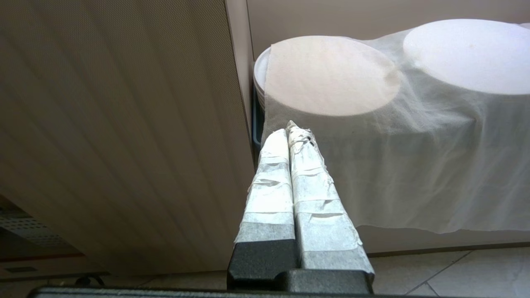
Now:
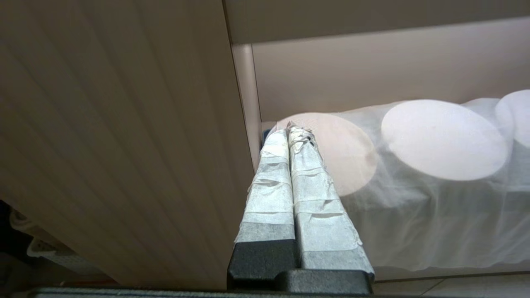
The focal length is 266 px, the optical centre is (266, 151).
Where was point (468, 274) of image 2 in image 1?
[503, 242]
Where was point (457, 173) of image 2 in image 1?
[511, 87]
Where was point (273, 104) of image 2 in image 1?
[269, 38]
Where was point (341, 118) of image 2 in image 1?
[352, 41]
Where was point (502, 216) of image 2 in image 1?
out of view
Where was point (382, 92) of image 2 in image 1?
[400, 21]
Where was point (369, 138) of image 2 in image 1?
[388, 59]
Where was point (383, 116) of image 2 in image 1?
[405, 36]
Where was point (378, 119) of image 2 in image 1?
[398, 40]
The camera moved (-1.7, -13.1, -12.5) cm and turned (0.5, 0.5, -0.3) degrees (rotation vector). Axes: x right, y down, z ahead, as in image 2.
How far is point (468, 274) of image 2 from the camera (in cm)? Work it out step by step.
Match in image 1: (503, 242)
Lens distortion: small
Without the rotation = (503, 242) rotated by (-0.5, -0.5, 0.3) degrees = (499, 245)
Disparity in x = 499 - 468 = 31 px
Pixels from centre = 499 - 266 = 233 px
Depth = (focal length × move right - pixels from centre × move ahead) / disparity = (266 × (-1.7) - 233 × (-12.5)) / 31 = (-452.2 - (-2912.5)) / 31 = 2460.3 / 31 = 79.4 cm
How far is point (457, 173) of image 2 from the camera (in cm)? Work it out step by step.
Match in image 1: (511, 87)
Lens distortion: small
Without the rotation = (511, 87) rotated by (-0.5, -0.5, 0.3) degrees = (507, 91)
Disparity in y = 91 - 173 = -82 px
Pixels from centre = 91 - 151 = -60 px
Depth = (focal length × move down - pixels from centre × move ahead) / disparity = (266 × (-13.1) - (-60) × (-12.5)) / (-82) = (-3484.6 - 750) / (-82) = -4234.6 / (-82) = 51.6 cm
